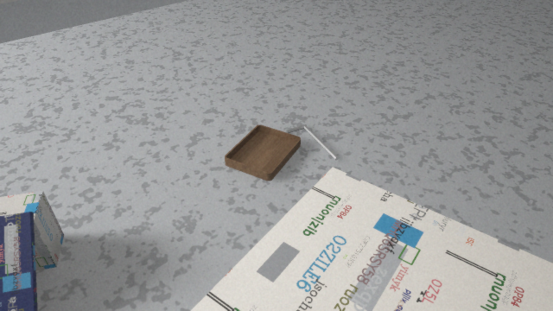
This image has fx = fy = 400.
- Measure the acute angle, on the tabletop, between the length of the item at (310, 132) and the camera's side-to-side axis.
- roughly 63 degrees
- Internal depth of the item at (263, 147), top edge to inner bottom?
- roughly 0.8cm
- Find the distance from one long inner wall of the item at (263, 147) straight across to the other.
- roughly 5.1cm
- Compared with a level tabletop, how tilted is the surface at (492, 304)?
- roughly 0 degrees
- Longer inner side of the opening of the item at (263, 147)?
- roughly 6.6cm
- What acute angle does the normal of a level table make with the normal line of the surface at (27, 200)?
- roughly 0 degrees
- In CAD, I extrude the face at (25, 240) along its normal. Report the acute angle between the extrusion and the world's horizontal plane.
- roughly 52 degrees
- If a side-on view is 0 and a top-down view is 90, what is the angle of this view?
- roughly 38 degrees
